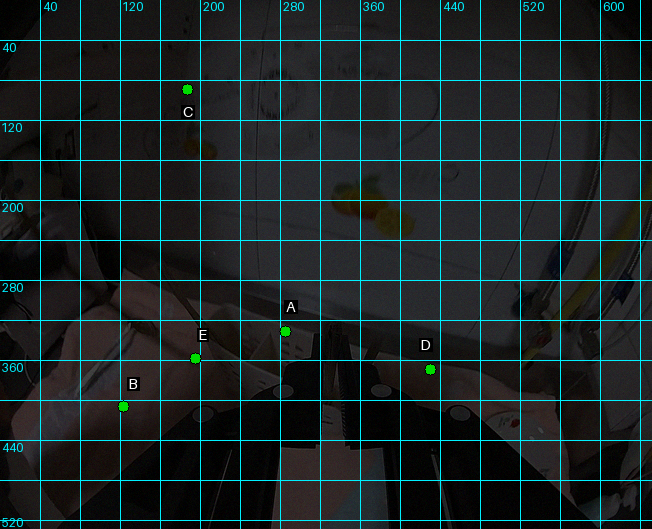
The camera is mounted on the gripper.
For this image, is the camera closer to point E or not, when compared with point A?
no
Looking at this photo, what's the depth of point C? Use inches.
Close to 9.9 inches.
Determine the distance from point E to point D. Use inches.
Close to 15.1 inches.
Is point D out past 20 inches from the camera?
no
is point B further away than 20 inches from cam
no
